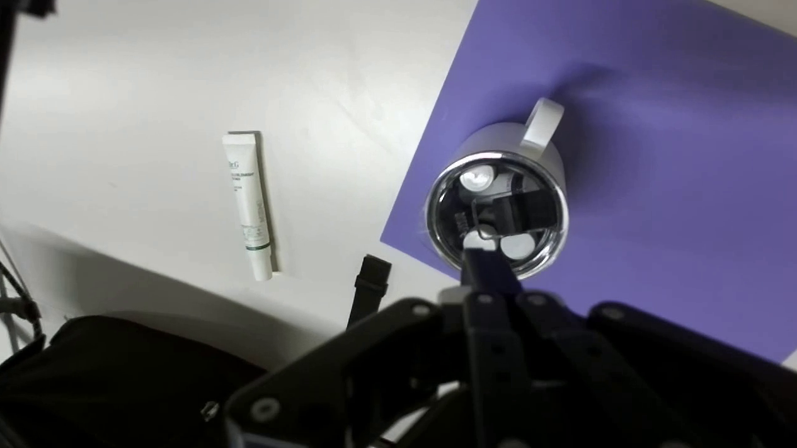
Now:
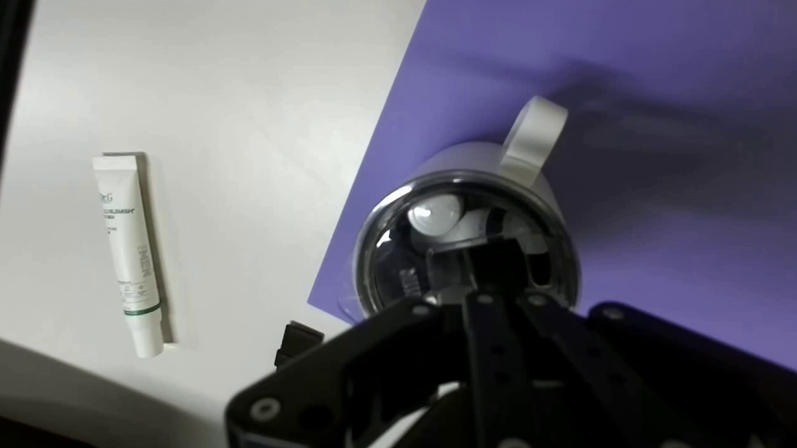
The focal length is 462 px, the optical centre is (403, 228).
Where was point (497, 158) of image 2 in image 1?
[519, 138]
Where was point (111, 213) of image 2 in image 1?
[238, 176]
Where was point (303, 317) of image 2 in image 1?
[376, 252]
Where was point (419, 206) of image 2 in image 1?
[467, 172]
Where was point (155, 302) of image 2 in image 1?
[267, 241]
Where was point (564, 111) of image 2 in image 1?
[561, 108]
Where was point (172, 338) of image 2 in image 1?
[277, 268]
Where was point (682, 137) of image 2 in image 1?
[658, 116]
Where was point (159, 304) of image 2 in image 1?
[269, 243]
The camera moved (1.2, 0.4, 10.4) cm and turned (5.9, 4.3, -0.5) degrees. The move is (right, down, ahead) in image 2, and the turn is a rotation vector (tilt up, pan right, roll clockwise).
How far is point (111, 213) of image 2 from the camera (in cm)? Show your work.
Same point in image 1: (238, 176)
Lens distortion: small
Without the rotation = (238, 176) rotated by (-5.9, -4.3, 0.5) degrees = (199, 221)
Shift in x = 199 - 111 = 88 px
Pixels from centre = 199 - 403 = -204 px
Depth = (focal length × move right - pixels from centre × move ahead) / shift = (462 × 1.2 - (-204) × 10.4) / 88 = (554.4 - (-2121.6)) / 88 = 2676 / 88 = 30.4 cm
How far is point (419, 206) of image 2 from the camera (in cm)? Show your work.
Same point in image 1: (467, 172)
Lens distortion: small
Without the rotation = (467, 172) rotated by (-5.9, -4.3, 0.5) degrees = (432, 221)
Shift in y = 221 - 206 = 15 px
Pixels from centre = 221 - 228 = -7 px
Depth = (focal length × move down - pixels from centre × move ahead) / shift = (462 × 0.4 - (-7) × 10.4) / 15 = (184.8 - (-72.8)) / 15 = 257.6 / 15 = 17.2 cm
